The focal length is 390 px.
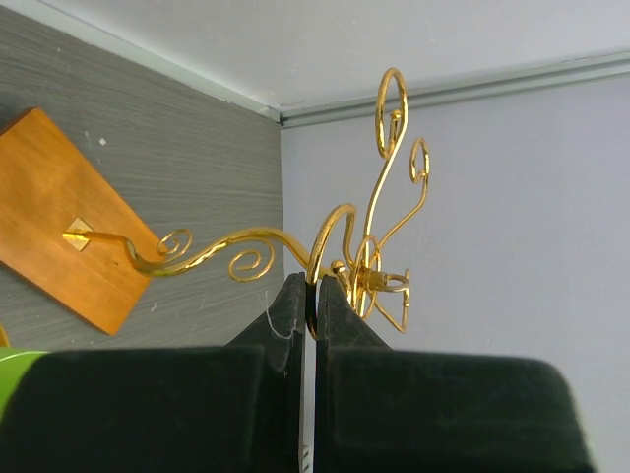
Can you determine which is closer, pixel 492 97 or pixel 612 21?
pixel 612 21

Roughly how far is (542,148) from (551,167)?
0.034 meters

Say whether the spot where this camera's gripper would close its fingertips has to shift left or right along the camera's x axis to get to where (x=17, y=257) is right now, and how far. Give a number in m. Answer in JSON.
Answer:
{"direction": "left", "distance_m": 0.262}

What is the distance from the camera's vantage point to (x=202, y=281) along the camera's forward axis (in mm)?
575

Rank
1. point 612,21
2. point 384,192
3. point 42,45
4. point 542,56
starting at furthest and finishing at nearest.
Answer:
point 384,192 > point 542,56 > point 612,21 > point 42,45

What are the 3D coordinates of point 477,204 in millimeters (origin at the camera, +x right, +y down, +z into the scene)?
(289, -60, 683)

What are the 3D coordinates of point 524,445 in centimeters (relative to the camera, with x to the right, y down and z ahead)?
(1.6, 1.6, 3.0)

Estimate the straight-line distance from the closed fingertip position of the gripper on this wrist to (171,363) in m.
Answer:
0.116

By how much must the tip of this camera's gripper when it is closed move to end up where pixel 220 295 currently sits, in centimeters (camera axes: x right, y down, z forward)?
(-14.8, 7.3, 46.4)

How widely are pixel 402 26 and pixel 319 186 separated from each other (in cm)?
38.7

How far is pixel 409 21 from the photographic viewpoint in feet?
1.520

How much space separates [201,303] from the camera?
0.572m

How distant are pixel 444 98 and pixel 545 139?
0.593 ft

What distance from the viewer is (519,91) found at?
2.101 feet

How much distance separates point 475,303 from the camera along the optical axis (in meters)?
0.693

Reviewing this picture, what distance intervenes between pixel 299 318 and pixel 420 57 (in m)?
0.572

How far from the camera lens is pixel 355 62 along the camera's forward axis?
0.573 m

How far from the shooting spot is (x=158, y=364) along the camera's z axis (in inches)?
1.33

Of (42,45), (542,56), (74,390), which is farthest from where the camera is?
(542,56)

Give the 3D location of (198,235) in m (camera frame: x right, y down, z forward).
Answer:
(-0.173, -0.005, 0.570)

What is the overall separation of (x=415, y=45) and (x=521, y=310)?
466 mm

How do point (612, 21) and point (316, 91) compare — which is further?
point (316, 91)

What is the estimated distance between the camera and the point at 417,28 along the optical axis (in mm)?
480

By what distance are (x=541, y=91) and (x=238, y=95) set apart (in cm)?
50.9

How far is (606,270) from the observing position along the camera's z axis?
1.980 feet

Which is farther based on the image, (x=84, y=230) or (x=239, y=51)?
(x=239, y=51)

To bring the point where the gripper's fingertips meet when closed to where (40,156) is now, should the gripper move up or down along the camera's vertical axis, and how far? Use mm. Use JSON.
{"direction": "up", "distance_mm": 94}
